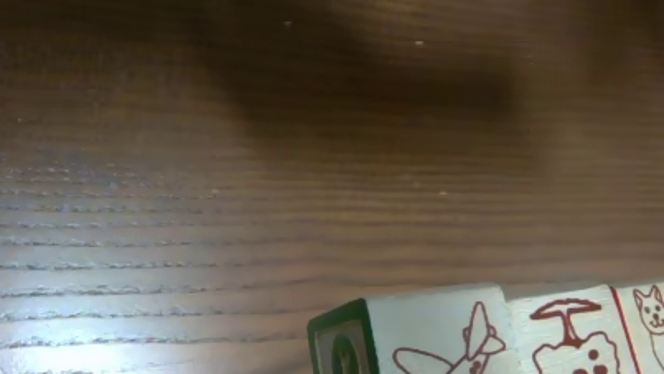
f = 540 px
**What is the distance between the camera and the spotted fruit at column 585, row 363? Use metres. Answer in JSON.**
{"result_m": 0.115}

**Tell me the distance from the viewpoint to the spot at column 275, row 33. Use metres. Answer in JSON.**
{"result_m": 0.173}

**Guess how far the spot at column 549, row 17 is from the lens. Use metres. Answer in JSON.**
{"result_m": 0.221}

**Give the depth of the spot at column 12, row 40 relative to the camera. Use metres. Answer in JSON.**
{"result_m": 0.142}

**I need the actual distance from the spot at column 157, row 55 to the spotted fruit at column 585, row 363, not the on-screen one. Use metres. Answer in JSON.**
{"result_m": 0.138}

